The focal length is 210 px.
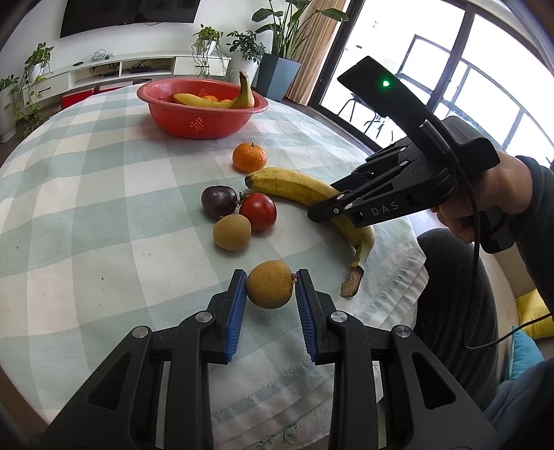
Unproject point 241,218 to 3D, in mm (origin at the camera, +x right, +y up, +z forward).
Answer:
(-21, 2, 155)

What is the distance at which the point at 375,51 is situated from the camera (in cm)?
219.6

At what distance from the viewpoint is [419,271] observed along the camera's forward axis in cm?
18.9

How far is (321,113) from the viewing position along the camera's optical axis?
8.028 ft

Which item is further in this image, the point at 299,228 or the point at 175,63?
the point at 175,63

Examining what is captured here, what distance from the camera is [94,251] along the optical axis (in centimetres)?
11.7

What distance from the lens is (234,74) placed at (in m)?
1.74

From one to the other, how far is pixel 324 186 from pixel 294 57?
2760 mm

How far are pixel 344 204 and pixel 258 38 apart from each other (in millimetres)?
2539

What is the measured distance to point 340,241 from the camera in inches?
8.12

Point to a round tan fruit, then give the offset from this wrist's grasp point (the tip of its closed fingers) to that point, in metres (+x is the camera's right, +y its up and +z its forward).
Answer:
(269, 284), offset (0.000, 0.003, -0.024)

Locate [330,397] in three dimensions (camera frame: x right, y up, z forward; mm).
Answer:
(38, -110, 96)

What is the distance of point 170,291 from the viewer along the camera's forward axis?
0.12 meters

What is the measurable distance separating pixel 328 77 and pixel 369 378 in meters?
2.98

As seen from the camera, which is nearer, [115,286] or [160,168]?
[115,286]

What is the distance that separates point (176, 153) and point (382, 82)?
22.1 cm

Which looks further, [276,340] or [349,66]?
[349,66]

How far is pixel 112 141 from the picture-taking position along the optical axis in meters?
0.21
